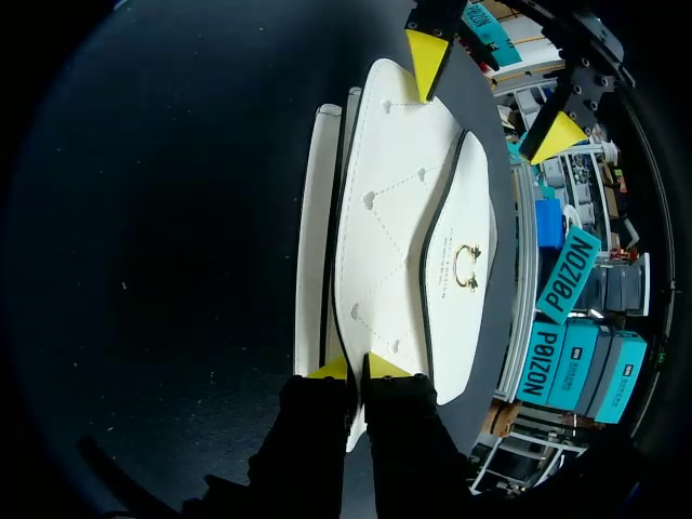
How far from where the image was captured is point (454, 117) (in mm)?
226

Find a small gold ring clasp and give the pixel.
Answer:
[467, 265]

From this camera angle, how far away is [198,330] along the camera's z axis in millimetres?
85

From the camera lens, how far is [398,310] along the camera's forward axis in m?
0.12

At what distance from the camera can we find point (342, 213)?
0.09 m

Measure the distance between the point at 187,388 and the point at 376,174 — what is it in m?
0.14

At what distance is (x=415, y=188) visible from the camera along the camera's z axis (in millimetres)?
111

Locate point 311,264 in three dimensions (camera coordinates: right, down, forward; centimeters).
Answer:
(-2.4, -0.2, 12.0)

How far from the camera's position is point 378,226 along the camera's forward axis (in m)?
0.10

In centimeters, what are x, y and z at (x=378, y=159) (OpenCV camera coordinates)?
(1.1, -5.1, 9.7)

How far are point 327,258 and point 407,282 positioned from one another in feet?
0.15

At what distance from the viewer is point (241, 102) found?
8.9 cm

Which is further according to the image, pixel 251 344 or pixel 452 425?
pixel 452 425

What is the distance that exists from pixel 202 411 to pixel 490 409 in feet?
3.37

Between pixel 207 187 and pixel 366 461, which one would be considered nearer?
pixel 207 187

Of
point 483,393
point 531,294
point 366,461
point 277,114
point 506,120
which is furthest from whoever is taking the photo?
point 506,120

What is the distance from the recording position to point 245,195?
98mm

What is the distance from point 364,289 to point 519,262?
883mm
